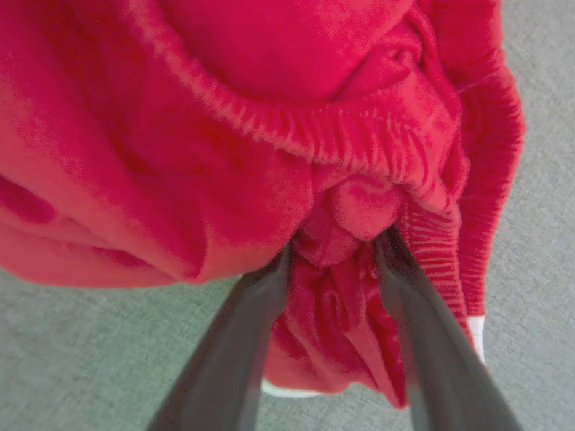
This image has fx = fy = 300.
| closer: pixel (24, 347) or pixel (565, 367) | pixel (24, 347) |
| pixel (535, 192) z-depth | 11.8 centimetres |
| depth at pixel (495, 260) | 11.7 centimetres |
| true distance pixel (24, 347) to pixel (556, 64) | 23.4 centimetres |
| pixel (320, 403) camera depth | 11.7 centimetres |
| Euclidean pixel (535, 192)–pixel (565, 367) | 8.7 centimetres |
